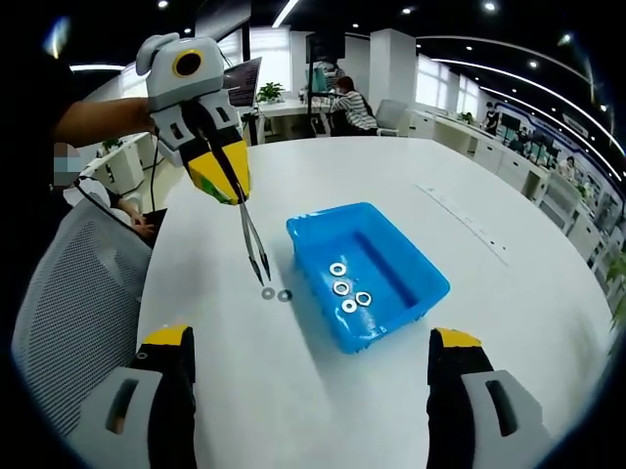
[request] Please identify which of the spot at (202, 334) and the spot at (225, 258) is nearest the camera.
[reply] the spot at (202, 334)
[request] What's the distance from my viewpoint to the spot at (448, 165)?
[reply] 23.7 inches
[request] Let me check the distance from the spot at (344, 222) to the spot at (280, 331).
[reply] 6.6 inches
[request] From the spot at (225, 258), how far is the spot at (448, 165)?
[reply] 29.8 inches
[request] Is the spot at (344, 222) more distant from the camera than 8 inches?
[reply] yes
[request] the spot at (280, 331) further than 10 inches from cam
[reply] no
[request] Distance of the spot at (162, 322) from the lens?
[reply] 7.3 inches
